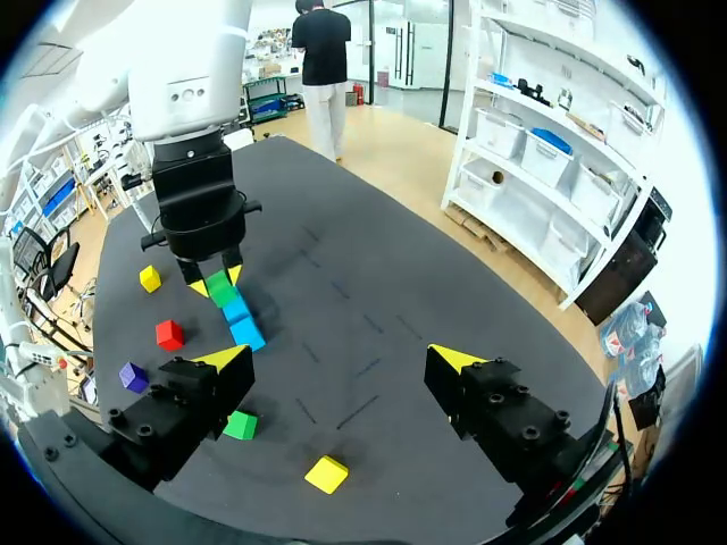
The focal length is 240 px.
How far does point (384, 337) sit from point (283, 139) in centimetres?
72.0

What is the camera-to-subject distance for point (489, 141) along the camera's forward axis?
3.451 ft

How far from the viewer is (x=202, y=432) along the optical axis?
52 mm

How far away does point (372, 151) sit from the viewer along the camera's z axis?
2.23 metres

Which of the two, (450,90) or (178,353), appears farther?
(450,90)

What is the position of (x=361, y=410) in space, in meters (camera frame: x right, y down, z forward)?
(0.014, 0.159, 0.228)

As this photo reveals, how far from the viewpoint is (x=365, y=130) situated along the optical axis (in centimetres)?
266.0

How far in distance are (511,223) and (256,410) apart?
1.59 metres

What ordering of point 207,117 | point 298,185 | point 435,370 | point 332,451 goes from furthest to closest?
point 298,185, point 332,451, point 207,117, point 435,370

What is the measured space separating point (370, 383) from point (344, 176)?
441 millimetres

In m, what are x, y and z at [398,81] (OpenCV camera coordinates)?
(0.798, -2.960, 2.979)

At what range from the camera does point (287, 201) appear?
1.541ft

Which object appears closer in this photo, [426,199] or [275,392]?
[275,392]

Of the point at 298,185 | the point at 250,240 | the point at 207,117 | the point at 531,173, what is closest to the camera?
the point at 207,117

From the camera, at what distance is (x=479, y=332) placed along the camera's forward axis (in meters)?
0.28

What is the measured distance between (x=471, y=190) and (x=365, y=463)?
1528 millimetres

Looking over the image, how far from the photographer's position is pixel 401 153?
2.21 metres

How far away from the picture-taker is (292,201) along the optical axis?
469 mm

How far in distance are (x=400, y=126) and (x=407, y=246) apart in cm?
308.3

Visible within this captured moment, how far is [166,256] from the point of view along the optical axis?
38.0 cm

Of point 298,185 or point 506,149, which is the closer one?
point 298,185

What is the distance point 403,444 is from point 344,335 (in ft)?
0.50

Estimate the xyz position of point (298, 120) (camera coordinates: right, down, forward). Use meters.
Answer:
(-0.740, -2.117, 3.028)
